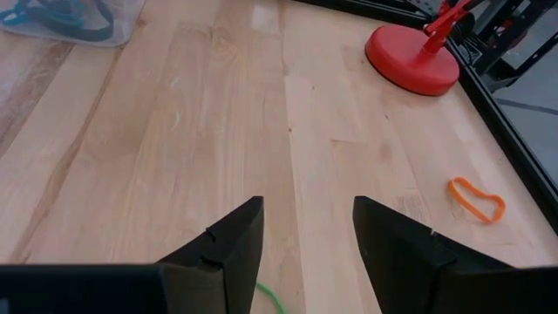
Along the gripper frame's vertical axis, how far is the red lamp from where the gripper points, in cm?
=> up by 5.5
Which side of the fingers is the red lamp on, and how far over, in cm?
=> right by 17.6
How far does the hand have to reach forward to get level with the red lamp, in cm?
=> 34.7
